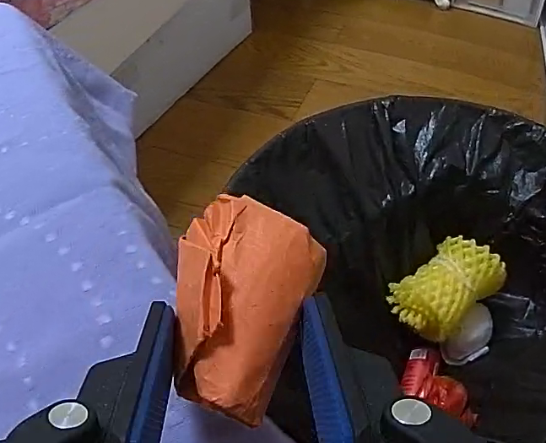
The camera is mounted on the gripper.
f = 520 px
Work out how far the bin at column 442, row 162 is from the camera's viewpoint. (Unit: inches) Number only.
13.1
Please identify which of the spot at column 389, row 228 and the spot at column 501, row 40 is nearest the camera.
spot at column 389, row 228
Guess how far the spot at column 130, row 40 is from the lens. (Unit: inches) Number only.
37.4
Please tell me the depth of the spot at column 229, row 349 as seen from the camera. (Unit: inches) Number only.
4.4
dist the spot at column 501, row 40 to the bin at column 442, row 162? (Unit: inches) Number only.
54.5
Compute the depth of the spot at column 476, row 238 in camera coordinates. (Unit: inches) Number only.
13.6
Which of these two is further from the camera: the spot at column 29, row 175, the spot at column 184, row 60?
spot at column 184, row 60
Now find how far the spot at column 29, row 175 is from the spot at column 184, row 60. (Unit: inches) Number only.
42.7
